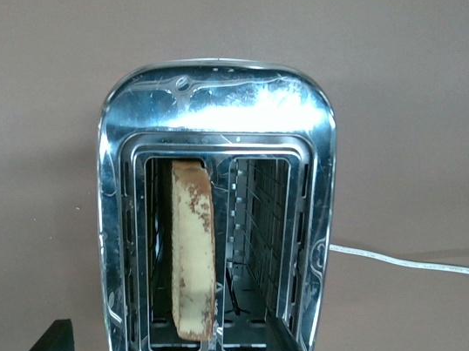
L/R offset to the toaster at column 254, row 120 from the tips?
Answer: 4.8 centimetres right
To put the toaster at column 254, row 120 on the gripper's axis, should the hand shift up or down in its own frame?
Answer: up
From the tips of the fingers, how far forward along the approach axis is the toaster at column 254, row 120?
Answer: 4.7 centimetres
